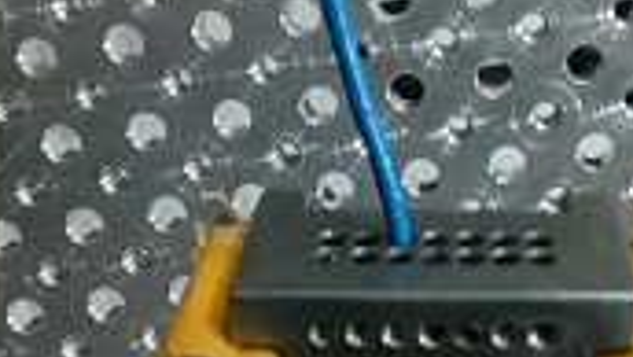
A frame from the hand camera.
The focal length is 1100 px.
What is the true 3D distance from the grey connector @ <428, 248> to the point at <384, 27>?
Answer:
approximately 129 mm
What depth does the camera see the point at <79, 288> at?
Answer:
approximately 274 mm
How far does the point at <42, 230> lie from the point of view of this shot?
Answer:
approximately 271 mm
If I drew a straight line from the point at <421, 344> to the point at <557, 145>, how long would it be?
Answer:
approximately 140 mm
depth from camera for the grey connector @ <428, 248>
Answer:
approximately 123 mm
Which is the more faraway one, the point at <237, 333> or the point at <384, 27>?
Answer:
the point at <384, 27>
distance camera the point at <557, 145>
Answer:
approximately 248 mm
Depth estimate for the point at <421, 344>, please.
Answer:
approximately 118 mm
